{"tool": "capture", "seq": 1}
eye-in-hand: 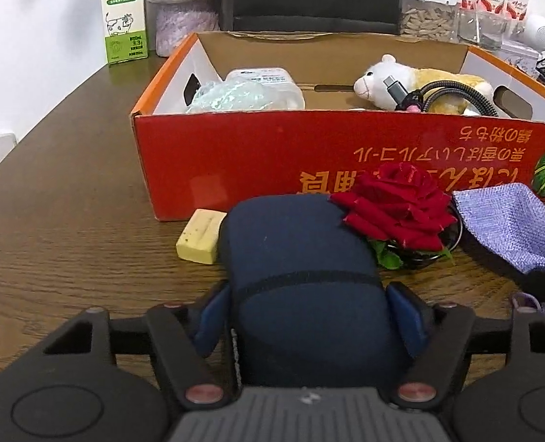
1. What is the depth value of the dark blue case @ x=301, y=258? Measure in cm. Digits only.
14.5
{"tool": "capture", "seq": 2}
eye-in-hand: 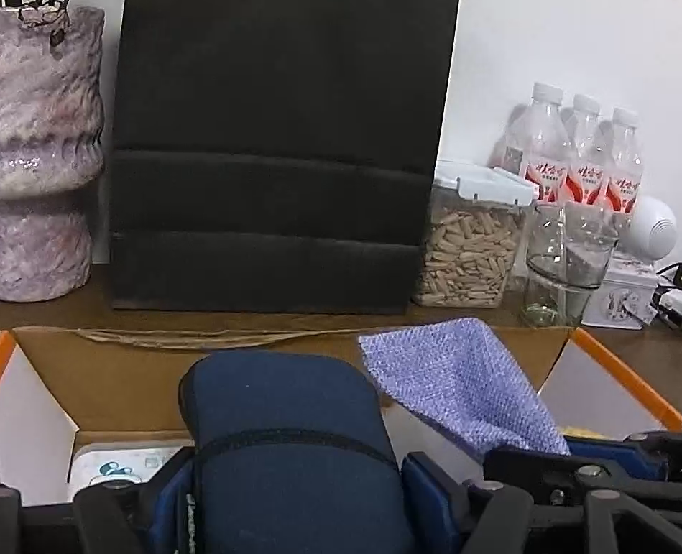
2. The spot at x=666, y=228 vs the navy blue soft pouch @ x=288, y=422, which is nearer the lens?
navy blue soft pouch @ x=288, y=422
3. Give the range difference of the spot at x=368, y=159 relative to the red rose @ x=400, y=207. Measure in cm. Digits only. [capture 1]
3.9
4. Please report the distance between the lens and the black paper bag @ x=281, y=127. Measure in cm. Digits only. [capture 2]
39.5
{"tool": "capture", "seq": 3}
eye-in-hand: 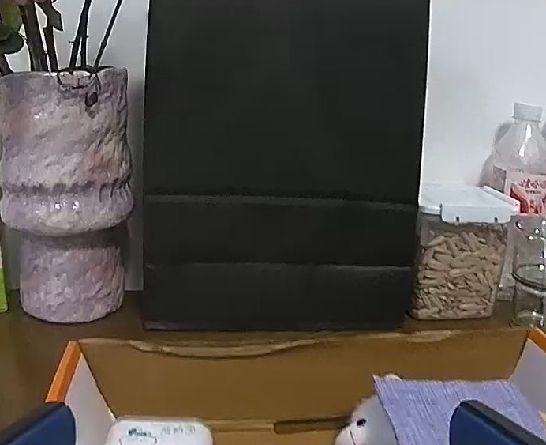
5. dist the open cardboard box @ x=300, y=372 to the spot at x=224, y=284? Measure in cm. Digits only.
17.5
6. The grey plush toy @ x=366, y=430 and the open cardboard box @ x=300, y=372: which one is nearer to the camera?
grey plush toy
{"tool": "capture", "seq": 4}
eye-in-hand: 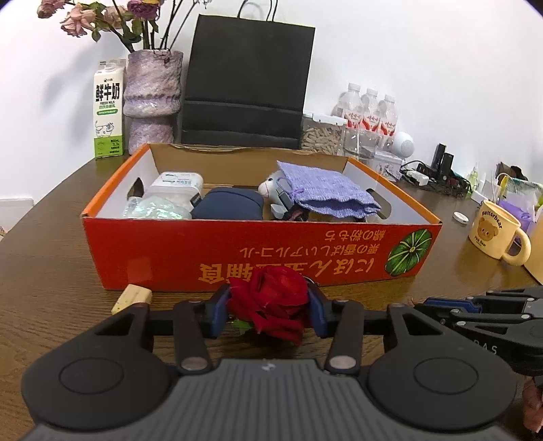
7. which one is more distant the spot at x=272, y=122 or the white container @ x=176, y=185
spot at x=272, y=122
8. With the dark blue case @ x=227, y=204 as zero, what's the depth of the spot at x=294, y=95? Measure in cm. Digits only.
23.9
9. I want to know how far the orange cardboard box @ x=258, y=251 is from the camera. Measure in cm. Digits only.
18.4
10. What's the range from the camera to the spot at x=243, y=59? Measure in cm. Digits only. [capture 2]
37.0
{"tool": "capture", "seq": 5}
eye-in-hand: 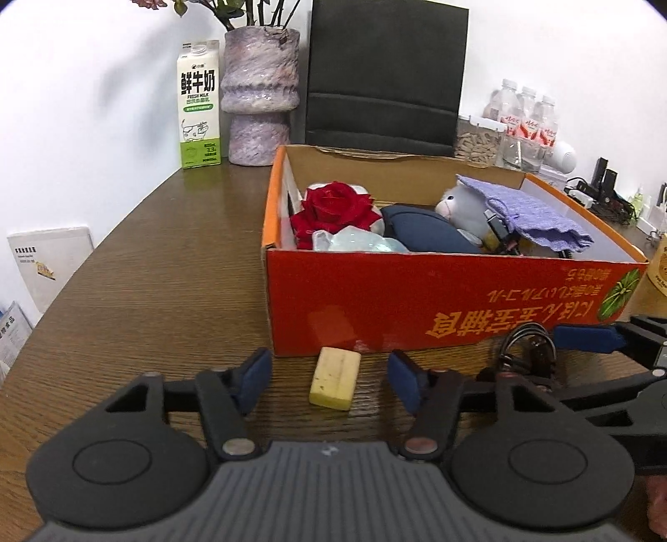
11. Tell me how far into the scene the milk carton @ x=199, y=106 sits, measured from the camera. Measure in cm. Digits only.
43.1
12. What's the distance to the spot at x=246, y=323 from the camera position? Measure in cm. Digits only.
19.5
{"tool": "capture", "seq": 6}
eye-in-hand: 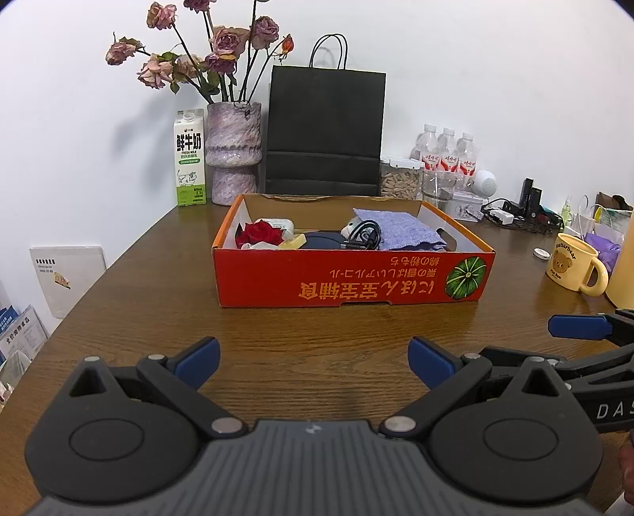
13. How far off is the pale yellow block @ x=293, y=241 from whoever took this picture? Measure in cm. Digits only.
34.5
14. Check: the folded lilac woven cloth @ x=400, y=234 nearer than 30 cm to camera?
No.
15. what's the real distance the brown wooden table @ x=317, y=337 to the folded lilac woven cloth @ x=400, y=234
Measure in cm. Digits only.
17.7
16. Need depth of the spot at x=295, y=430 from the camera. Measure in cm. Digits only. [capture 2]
13.4
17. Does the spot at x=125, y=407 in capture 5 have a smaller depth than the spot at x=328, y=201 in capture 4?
Yes.
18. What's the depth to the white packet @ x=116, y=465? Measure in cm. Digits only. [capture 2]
19.2
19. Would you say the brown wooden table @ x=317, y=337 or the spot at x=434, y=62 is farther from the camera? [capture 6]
spot at x=434, y=62
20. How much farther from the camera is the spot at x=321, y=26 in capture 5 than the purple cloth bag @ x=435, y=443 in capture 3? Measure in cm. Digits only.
8.3
